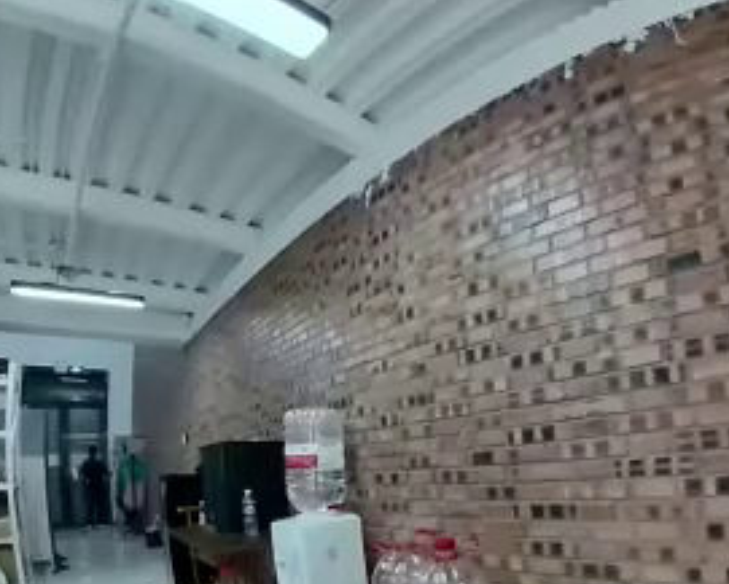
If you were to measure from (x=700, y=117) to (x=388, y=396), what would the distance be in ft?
4.978

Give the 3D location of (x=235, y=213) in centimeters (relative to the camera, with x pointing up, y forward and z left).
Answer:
(60.9, 346.7, 100.3)

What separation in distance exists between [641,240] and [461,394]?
0.791 m

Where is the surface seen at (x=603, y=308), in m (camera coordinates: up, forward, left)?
(-0.018, 1.017, -0.652)

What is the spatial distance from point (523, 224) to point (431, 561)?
3.716 feet

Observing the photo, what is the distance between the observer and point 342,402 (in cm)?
200.1

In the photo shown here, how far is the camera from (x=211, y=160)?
2.872m

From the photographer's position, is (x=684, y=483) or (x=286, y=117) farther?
(x=286, y=117)

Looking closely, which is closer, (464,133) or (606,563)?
(606,563)

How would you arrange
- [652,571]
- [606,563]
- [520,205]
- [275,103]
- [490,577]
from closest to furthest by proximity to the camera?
1. [652,571]
2. [606,563]
3. [490,577]
4. [520,205]
5. [275,103]

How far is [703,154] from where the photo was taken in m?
0.882

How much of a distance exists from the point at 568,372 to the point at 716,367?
43.0cm

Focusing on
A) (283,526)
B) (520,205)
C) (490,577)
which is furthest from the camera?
(283,526)

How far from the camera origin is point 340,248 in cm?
232.4

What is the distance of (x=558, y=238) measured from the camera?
1212 millimetres

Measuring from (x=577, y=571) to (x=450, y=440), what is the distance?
643 millimetres

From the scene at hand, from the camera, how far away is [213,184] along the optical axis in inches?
122.42

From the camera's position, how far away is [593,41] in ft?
4.314

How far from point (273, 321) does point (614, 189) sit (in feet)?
7.488

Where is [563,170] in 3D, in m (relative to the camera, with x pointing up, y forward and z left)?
(0.431, 1.263, -0.612)

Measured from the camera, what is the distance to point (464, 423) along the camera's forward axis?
1342mm

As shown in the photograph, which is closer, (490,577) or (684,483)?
(684,483)

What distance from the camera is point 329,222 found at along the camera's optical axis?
2505mm
